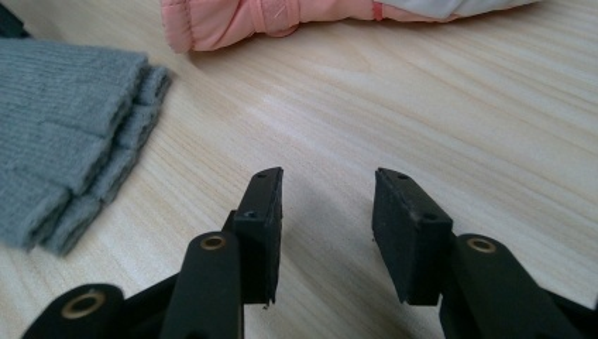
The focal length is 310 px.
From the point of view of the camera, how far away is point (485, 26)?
14.8 centimetres

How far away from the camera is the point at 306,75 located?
14.8 cm

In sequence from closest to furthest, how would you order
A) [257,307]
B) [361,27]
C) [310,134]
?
[257,307] < [310,134] < [361,27]

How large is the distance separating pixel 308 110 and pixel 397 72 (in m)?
0.046

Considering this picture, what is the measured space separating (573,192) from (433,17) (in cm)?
9.3

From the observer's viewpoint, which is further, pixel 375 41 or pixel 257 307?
pixel 375 41

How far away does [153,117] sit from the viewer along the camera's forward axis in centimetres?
14.4

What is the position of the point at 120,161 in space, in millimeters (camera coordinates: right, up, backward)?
(-78, 3, -133)

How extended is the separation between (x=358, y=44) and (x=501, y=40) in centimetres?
6.6

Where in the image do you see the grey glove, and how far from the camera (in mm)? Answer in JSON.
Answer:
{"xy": [57, 120], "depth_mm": 127}

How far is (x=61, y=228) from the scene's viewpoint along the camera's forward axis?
0.121 metres

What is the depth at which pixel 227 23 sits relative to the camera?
5.35 inches

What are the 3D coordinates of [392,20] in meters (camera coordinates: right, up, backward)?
(0.049, 0.077, -0.158)

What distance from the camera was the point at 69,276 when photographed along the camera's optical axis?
11.8 cm

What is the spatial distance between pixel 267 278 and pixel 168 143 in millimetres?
94

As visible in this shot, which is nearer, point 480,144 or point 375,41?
point 480,144

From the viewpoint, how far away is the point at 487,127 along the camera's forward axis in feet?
0.410

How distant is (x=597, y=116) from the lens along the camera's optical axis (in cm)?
12.1
